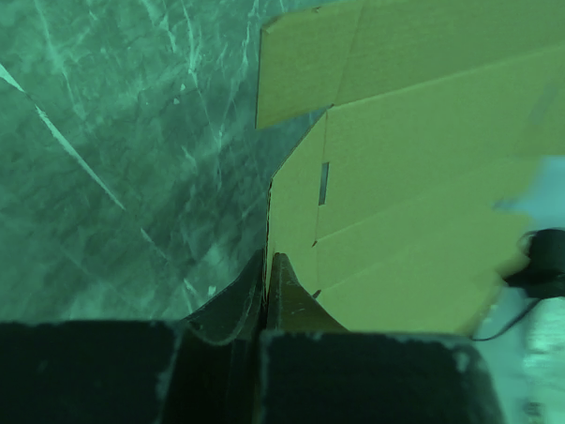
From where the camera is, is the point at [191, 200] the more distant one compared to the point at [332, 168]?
yes
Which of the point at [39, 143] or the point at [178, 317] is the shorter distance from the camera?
point at [39, 143]
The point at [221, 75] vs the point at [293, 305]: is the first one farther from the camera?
yes
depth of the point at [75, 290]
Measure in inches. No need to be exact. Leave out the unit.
7
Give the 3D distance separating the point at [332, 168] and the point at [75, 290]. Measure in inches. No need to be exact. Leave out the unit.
6
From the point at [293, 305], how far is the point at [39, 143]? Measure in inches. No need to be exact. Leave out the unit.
6
